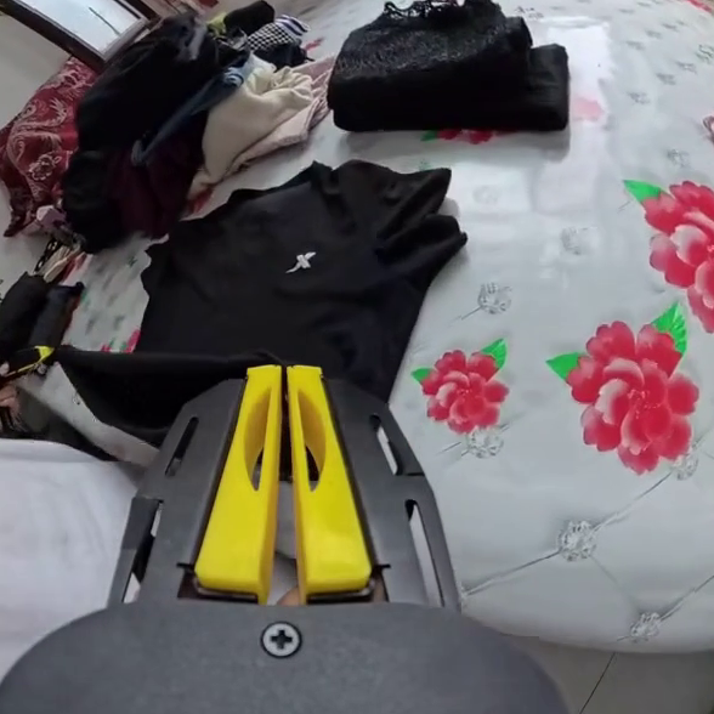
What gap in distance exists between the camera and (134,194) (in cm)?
75.0

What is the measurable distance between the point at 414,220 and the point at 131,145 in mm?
795

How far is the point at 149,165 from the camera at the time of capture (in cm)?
68.5

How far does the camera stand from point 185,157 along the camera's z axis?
67.8 centimetres

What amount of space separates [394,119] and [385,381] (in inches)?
18.03

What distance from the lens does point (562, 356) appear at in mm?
326

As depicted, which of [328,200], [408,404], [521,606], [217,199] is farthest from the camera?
[217,199]

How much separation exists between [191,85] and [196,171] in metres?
0.231

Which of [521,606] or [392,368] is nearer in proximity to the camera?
[521,606]

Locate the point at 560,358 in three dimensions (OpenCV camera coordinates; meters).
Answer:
(0.211, -0.001, 0.327)

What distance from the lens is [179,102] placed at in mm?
566

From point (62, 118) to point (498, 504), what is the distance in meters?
2.279

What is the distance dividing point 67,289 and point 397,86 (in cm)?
124.2

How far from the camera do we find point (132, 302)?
72.3 centimetres

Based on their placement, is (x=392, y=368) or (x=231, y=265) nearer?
(x=392, y=368)

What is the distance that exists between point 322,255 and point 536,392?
13.01 inches

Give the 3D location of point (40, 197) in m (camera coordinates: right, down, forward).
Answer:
(-1.620, -0.922, 1.167)

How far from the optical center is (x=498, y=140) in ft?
1.492

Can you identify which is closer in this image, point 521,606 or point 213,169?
point 521,606

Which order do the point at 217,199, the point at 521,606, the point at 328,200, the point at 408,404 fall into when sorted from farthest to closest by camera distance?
the point at 217,199 > the point at 328,200 > the point at 408,404 > the point at 521,606

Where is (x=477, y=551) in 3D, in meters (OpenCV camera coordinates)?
(0.123, 0.177, 0.285)

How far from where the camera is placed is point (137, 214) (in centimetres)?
78.2

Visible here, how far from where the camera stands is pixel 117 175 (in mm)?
734
